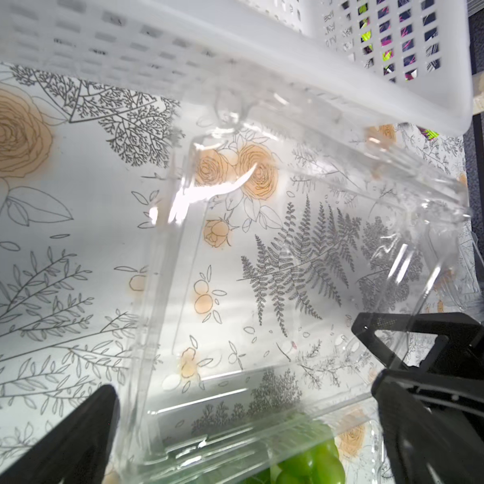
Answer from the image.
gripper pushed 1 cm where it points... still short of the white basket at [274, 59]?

Yes

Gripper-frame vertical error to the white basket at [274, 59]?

Up: 9.6 cm

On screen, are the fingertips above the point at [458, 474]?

Yes

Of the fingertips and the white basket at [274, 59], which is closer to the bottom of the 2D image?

The fingertips

